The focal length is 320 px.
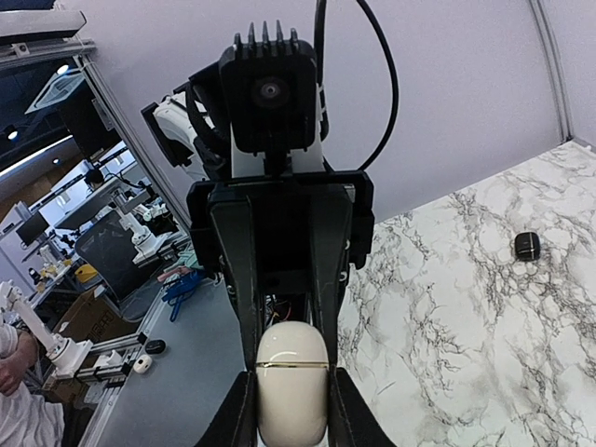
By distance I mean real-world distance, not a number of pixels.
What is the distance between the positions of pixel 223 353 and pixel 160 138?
1.384ft

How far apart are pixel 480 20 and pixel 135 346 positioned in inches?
46.38

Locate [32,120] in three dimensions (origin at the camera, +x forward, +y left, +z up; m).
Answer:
(3.483, 3.779, 1.477)

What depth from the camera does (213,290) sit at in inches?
32.96

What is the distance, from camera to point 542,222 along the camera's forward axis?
440 mm

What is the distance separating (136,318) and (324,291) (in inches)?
77.01

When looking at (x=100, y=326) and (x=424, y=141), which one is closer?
(x=424, y=141)

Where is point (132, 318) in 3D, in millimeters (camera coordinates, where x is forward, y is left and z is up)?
(1748, 965, -597)

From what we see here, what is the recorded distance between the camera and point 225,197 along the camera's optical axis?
16.1 cm

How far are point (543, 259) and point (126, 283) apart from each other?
2.343 m

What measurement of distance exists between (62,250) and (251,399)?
3686mm

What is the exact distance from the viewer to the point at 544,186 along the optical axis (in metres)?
0.499

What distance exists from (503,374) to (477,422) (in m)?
0.067

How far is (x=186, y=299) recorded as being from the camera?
2.826 feet

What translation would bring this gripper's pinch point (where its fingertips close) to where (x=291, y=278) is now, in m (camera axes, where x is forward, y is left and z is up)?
(0.091, 0.001, 0.019)

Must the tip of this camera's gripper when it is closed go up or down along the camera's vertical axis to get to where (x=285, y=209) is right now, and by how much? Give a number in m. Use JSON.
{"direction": "up", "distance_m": 0.058}

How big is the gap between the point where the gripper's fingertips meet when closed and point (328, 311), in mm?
36

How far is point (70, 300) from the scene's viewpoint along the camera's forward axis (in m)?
2.677

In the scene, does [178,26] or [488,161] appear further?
[488,161]

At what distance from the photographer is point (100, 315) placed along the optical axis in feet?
7.579

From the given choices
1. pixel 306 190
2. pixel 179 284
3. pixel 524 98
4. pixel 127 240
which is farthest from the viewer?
pixel 127 240

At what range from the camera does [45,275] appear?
2599 mm

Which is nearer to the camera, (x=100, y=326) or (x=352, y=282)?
(x=352, y=282)

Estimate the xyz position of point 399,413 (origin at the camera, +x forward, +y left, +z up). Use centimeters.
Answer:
(33.1, -13.5, -23.7)

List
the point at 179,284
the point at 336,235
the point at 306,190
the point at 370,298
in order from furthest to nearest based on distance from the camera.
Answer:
1. the point at 179,284
2. the point at 370,298
3. the point at 306,190
4. the point at 336,235

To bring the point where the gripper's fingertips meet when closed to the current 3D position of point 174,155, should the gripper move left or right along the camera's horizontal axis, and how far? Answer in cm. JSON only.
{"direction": "left", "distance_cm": 18.7}

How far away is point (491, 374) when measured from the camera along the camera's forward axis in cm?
30.5
